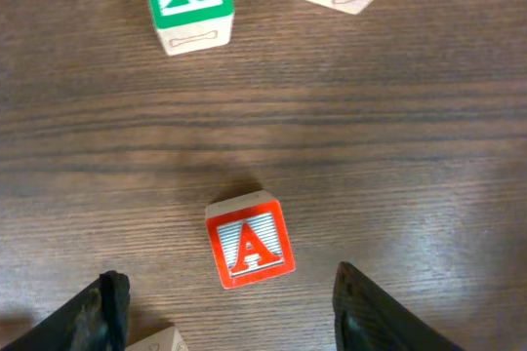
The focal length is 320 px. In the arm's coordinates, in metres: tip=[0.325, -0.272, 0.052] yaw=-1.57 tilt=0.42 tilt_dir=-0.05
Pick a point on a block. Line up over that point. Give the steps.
Block: pixel (246, 228)
Where the gripper would land: (216, 258)
Gap right in the picture ≈ 0.012 m
Gap up in the picture ≈ 0.012 m
Picture right, in the arm's axes = (cos(yaw), sin(yaw)) = (cos(-1.57), sin(-1.57)) = (0.001, -1.000)
Picture up, in the arm's axes = (-sin(yaw), cos(yaw)) = (1.000, 0.001)
Move = gap right × picture right + gap up × picture up = 0.012 × (0.001, -1.000) + 0.012 × (1.000, 0.001) = (0.012, -0.012) m
New position = tip + move = (0.325, -0.272) + (0.012, -0.012) = (0.337, -0.284) m
Distance to move = √(0.012² + (-0.012)²) = 0.017 m
Lined up before the move (within 0.02 m)? 0.017 < 0.02, so yes
